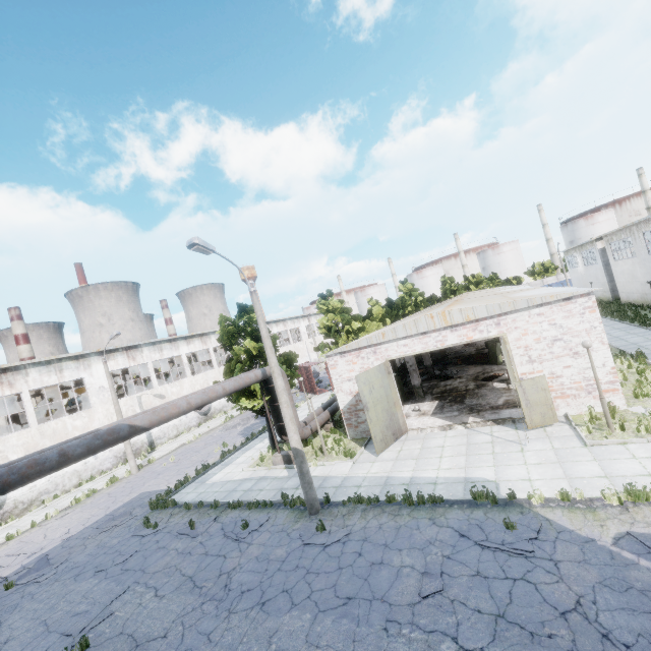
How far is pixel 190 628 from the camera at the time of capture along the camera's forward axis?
8391mm

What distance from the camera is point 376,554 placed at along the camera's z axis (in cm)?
910

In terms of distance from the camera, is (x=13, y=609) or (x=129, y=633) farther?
(x=13, y=609)

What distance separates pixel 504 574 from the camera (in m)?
7.41

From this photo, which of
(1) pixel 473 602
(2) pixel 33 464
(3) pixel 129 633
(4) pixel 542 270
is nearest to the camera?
(1) pixel 473 602

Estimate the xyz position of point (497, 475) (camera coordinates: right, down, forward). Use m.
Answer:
(5.93, 5.16, 11.20)

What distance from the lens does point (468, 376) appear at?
79.6 feet

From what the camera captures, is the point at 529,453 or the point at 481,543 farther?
the point at 529,453

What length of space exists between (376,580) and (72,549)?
14.7 meters

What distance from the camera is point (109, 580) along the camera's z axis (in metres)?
11.5

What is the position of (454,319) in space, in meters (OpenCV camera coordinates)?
(6.07, -0.26, 15.35)

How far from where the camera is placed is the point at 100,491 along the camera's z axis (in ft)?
72.2

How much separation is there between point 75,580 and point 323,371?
131ft

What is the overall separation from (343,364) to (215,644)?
12388 millimetres

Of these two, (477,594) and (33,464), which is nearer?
(477,594)

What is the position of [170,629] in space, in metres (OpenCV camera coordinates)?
(-4.07, 7.97, 8.55)

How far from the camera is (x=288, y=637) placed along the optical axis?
736cm

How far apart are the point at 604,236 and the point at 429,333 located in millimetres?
34769

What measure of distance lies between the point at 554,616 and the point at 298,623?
541cm

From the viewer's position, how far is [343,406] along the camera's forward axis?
18578 millimetres

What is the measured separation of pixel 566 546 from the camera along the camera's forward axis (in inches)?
302

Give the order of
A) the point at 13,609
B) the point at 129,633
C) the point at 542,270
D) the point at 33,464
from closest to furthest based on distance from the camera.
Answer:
the point at 33,464 < the point at 129,633 < the point at 13,609 < the point at 542,270

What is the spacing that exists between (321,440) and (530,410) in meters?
9.69
